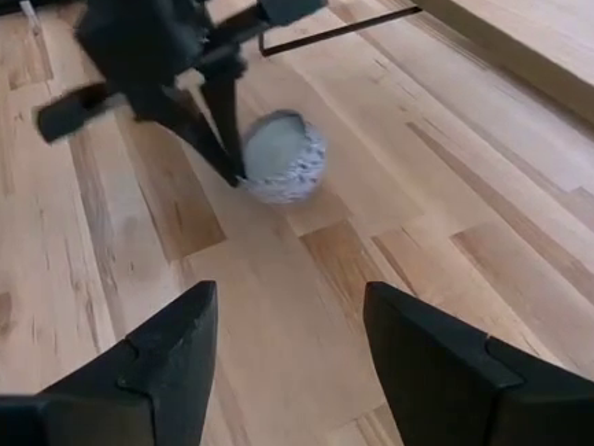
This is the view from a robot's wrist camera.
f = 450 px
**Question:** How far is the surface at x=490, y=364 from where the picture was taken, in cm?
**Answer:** 6.8 cm

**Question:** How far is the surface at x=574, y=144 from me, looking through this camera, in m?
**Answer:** 0.368 m

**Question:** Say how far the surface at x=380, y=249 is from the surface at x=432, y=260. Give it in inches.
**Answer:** 1.3 in

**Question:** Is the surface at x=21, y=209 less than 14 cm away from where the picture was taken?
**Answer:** no

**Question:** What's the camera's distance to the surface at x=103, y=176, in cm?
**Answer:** 34.5 cm

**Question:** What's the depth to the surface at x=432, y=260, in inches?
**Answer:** 11.8 in

